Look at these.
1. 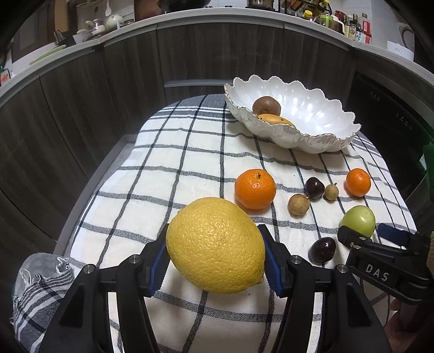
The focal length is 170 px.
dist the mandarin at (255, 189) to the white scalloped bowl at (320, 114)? The Euclidean distance from the mandarin at (255, 189) to the white scalloped bowl at (320, 114) measures 31.9 cm.
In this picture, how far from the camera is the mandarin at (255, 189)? Measured from the camera, the mandarin at (255, 189) is 16.9 cm away.
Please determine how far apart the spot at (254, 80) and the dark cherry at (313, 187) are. The spot at (254, 80) and the dark cherry at (313, 187) sit about 31.5 cm from each other.
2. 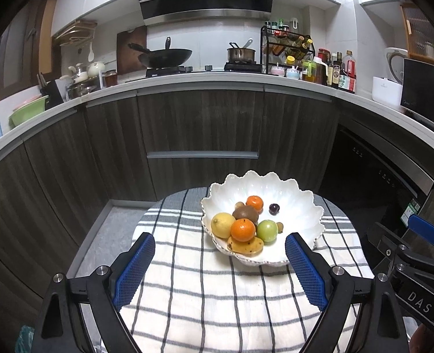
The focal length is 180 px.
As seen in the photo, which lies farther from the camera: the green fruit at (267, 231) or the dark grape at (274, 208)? Depth comparison of the green fruit at (267, 231) and the dark grape at (274, 208): the farther is the dark grape.
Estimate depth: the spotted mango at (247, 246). The spotted mango at (247, 246) has a depth from the camera of 32.0 cm.
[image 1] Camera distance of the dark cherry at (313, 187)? Seen from the camera, the dark cherry at (313, 187) lies at a depth of 18.8 cm.
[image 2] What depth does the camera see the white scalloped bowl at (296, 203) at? The distance from the camera to the white scalloped bowl at (296, 203) is 43.3 cm.
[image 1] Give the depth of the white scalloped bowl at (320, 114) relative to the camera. Measured from the camera, the white scalloped bowl at (320, 114) is 32.3 cm away.
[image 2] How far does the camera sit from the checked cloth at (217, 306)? Judging by eye, the checked cloth at (217, 306) is 25.3 cm from the camera.
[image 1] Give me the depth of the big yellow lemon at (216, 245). The big yellow lemon at (216, 245) sits 7.6 cm from the camera.
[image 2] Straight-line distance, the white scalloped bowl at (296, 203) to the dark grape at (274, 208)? The 3D distance between the white scalloped bowl at (296, 203) and the dark grape at (274, 208) comes to 6.6 cm.
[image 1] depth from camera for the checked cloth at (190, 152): The z-distance from the camera to the checked cloth at (190, 152) is 25.9 cm.
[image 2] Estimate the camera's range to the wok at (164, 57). The wok at (164, 57) has a depth from the camera of 78.4 cm.
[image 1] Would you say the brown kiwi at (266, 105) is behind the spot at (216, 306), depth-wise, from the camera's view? yes
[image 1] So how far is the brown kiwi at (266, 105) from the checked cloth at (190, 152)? Between the brown kiwi at (266, 105) and the checked cloth at (190, 152), the distance is 16.5 cm.
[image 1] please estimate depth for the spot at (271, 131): In camera coordinates, the spot at (271, 131) has a depth of 21.8 cm.
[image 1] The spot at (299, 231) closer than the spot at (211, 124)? yes
